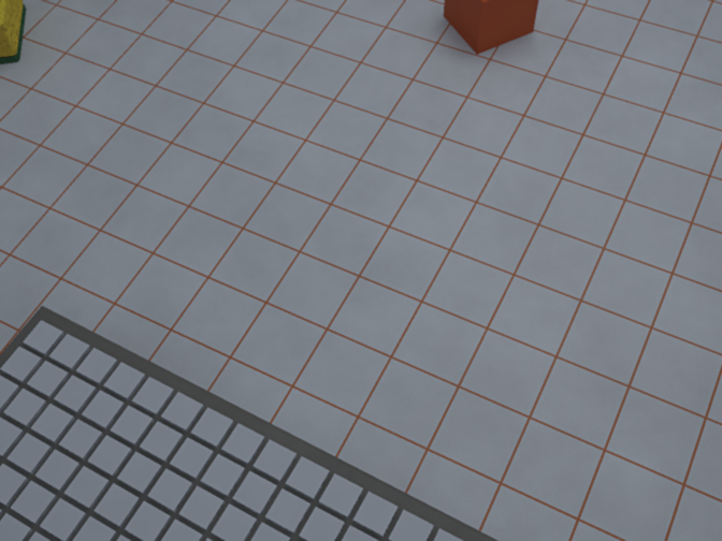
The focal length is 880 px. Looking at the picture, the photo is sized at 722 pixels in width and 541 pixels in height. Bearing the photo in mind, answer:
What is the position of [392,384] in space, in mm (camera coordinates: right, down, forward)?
(17, 62, 479)

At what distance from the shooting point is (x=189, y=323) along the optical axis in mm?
503

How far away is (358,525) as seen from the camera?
16.62 inches

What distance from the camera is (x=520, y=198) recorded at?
548mm

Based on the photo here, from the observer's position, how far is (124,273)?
1.719ft

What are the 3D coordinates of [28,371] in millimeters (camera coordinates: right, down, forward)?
(-181, 55, 469)

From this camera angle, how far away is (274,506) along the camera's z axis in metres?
0.42

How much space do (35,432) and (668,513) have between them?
323mm

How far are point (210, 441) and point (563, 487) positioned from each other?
0.590 feet

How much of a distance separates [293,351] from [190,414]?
0.231 feet

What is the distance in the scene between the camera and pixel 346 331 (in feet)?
1.63

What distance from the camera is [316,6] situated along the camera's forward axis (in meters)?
0.65

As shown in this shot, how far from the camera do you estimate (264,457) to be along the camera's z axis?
43.9cm

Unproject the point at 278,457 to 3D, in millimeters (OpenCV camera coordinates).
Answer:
(-41, 94, 439)

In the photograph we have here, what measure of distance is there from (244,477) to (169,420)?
2.00 inches

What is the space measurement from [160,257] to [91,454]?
13.5 cm

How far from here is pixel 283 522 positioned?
42.0cm
